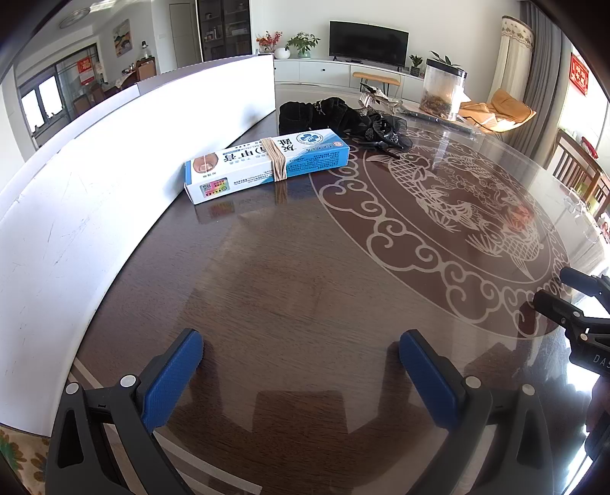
- lens-to-point at (421,435) distance: 82 millimetres
- closer to viewer the rubber-banded blue medicine box seen at (267,164) vs the glossy tabletop seen at (305,286): The glossy tabletop
- camera proximity the point at (156,319) vs the point at (491,181): The point at (156,319)
- camera range to the point at (286,186): 190 millimetres
- the point at (251,244) distance to camera: 152 millimetres
- measured depth of the point at (278,260): 145 millimetres
